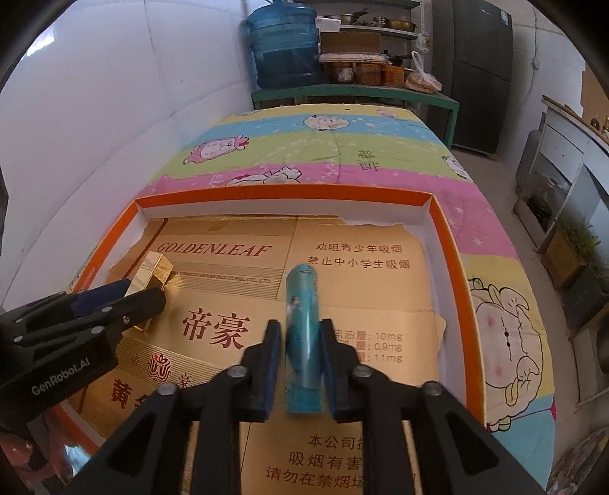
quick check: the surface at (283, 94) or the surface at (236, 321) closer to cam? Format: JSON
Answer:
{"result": "surface at (236, 321)"}
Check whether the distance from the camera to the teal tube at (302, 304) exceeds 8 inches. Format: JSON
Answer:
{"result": false}
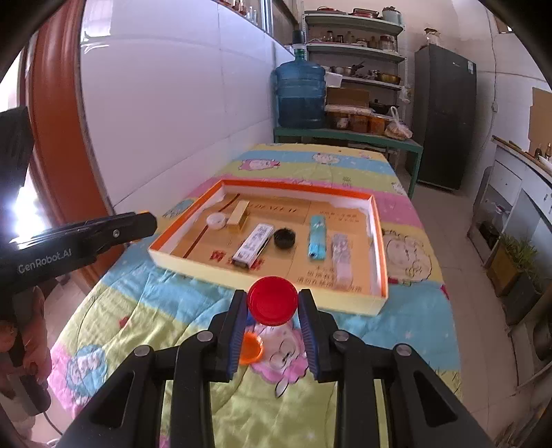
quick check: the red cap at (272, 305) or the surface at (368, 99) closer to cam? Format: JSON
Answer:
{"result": "red cap at (272, 305)"}
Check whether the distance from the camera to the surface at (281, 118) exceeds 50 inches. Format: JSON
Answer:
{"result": false}
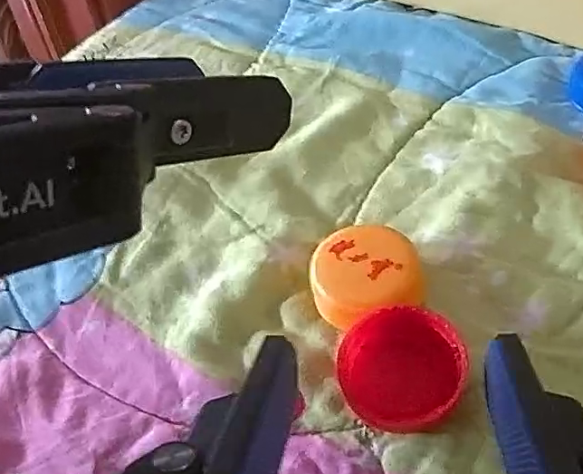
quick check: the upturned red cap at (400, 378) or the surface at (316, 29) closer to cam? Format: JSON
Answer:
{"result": "upturned red cap at (400, 378)"}
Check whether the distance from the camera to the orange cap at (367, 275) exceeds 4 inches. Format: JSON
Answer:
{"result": true}
